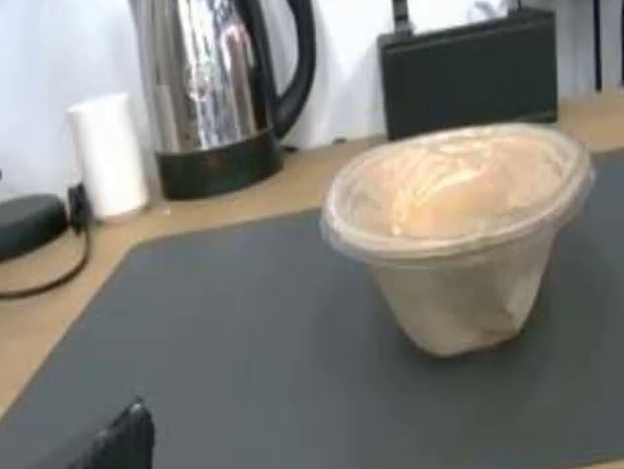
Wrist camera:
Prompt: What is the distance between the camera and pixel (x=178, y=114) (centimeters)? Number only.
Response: 75.5

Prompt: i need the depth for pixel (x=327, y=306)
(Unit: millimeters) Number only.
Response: 449

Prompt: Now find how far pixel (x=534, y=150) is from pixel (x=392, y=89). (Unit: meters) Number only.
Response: 0.346

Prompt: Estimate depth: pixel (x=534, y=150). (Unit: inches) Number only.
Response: 16.5

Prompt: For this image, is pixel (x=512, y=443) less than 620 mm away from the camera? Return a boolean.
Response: true

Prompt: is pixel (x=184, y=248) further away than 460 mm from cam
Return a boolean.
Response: true

